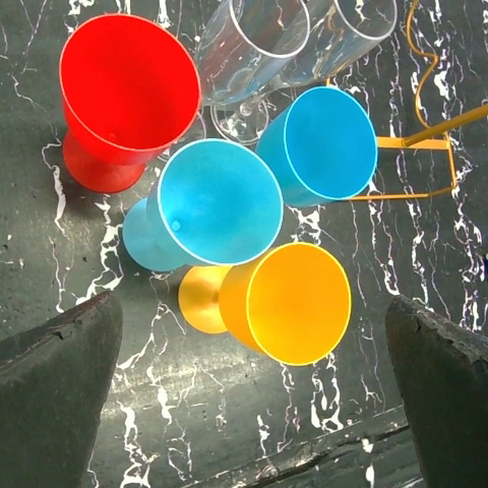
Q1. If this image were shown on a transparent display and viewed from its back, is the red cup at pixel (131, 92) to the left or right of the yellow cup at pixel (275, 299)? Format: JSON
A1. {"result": "right"}

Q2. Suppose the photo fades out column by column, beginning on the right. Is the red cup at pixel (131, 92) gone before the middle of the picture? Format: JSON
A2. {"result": "no"}

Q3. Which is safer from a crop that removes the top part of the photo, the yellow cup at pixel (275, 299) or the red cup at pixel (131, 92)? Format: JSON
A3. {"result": "the yellow cup"}

